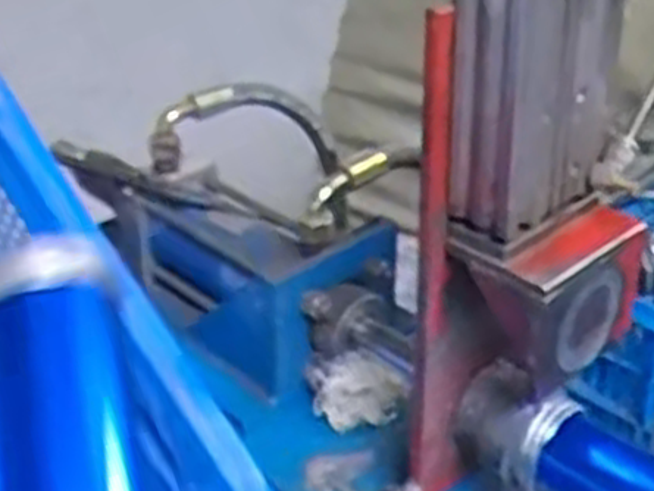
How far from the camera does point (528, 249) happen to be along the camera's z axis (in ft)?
1.84

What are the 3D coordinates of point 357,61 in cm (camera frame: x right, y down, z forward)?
(3.9, -23.5, 136.6)

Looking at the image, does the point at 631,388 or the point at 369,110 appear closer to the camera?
the point at 631,388

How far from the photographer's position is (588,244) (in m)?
0.56

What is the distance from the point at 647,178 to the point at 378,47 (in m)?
0.36

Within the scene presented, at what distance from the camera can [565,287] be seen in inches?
21.67

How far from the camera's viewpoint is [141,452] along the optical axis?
774 millimetres

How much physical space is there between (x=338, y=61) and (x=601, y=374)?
0.50m

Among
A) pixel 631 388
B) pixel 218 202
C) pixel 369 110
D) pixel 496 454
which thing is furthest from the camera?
pixel 369 110

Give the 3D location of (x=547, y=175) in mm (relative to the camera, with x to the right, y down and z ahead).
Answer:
(113, -36, 550)

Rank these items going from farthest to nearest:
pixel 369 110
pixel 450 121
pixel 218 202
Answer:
pixel 369 110, pixel 218 202, pixel 450 121

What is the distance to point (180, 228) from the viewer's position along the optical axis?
2.731ft

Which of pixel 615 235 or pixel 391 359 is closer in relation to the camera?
pixel 615 235

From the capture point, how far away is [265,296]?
740 mm

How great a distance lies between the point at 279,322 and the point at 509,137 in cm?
28.2

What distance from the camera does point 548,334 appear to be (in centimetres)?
56.2

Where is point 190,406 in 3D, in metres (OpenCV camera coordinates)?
(-0.090, 0.106, 0.724)

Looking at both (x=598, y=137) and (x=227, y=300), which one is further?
(x=227, y=300)

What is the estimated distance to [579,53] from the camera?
20.73 inches

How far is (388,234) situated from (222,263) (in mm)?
129

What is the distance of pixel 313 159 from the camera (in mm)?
978

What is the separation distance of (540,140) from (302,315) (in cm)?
26.5

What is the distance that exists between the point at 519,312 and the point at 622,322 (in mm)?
102
